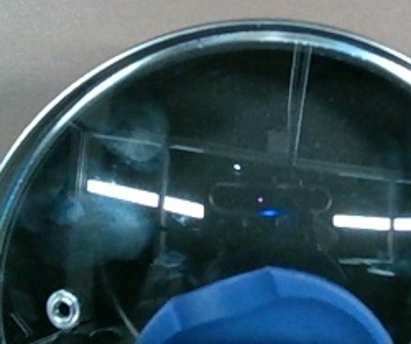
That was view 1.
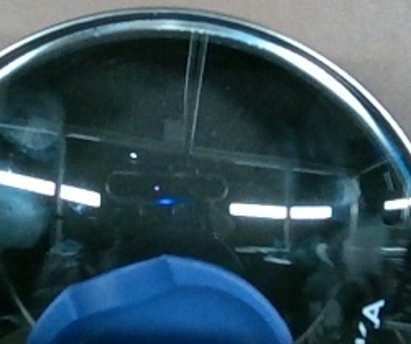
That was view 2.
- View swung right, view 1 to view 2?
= yes
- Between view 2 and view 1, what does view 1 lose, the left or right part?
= right
